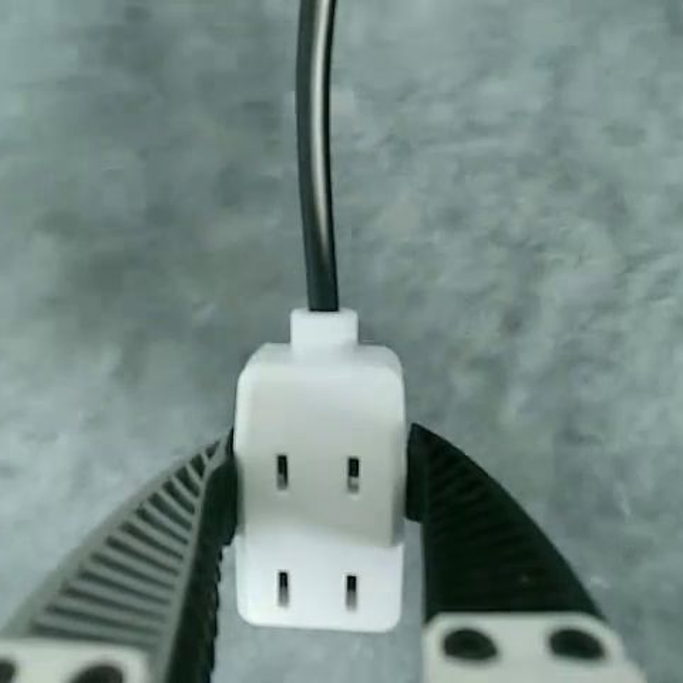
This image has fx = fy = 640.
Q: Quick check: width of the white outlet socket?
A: 3.0 centimeters
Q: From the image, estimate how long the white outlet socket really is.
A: 5.9 centimeters
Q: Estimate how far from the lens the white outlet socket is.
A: 11.3 centimeters
